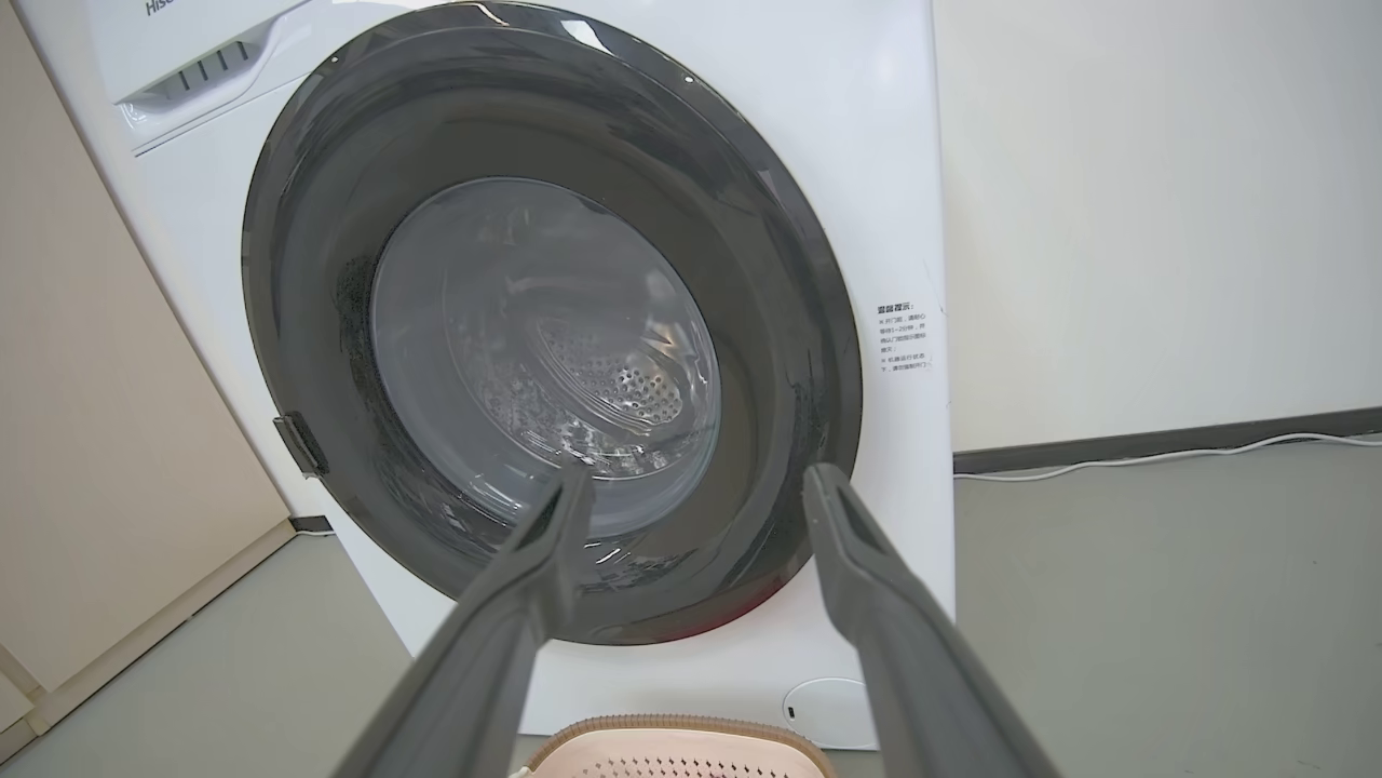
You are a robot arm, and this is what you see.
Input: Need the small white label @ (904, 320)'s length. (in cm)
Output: 4.4
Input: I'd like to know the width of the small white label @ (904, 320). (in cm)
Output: 3.1
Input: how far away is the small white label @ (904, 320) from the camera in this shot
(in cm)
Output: 30.8
